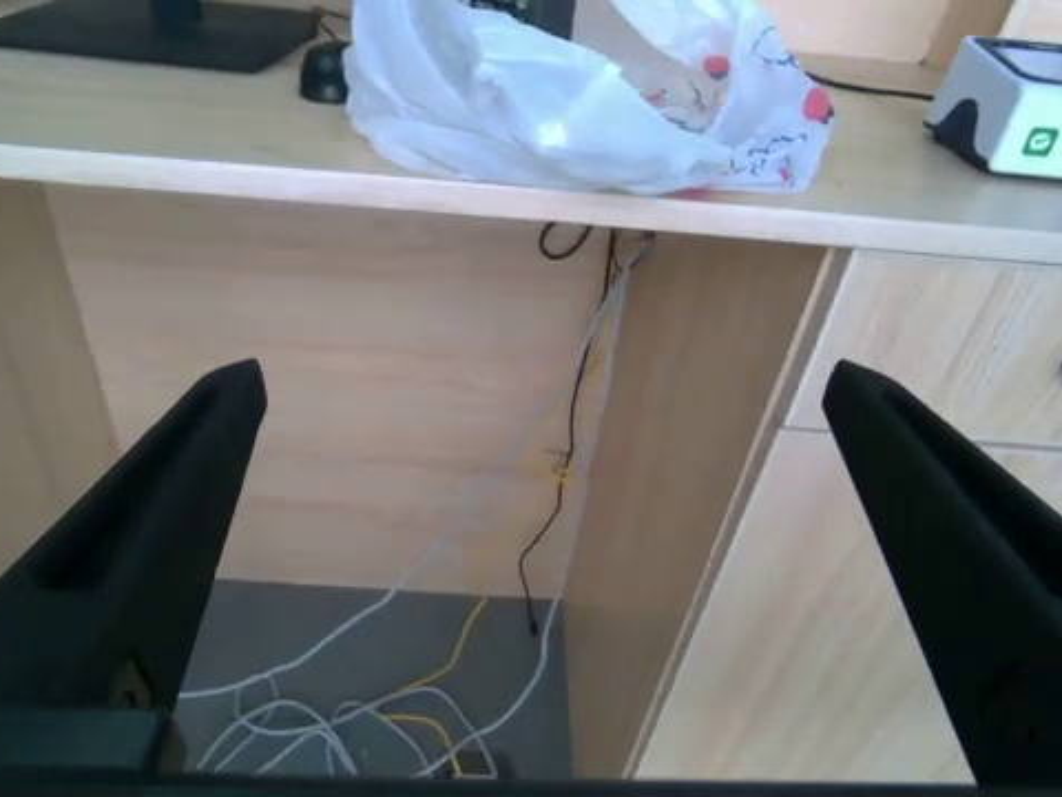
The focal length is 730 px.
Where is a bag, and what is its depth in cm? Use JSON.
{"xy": [565, 100], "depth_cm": 30.6}
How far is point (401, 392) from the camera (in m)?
1.048
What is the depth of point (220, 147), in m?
0.409
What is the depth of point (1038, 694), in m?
0.078
